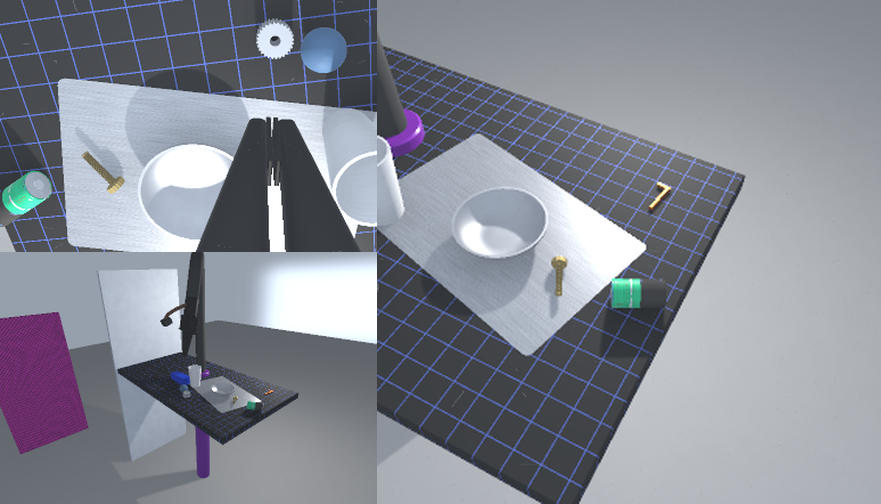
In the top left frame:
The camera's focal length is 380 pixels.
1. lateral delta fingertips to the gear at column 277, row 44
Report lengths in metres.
Best guess: 0.013 meters right.
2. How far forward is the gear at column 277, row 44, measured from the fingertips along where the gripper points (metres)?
It's 0.179 meters.
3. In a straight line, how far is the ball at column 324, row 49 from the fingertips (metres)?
The fingertips are 0.171 meters from the ball at column 324, row 49.
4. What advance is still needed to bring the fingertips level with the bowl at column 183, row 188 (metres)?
0.160 meters in the pointing direction.
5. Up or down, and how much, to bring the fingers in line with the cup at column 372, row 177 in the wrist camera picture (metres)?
You need 0.150 meters down.
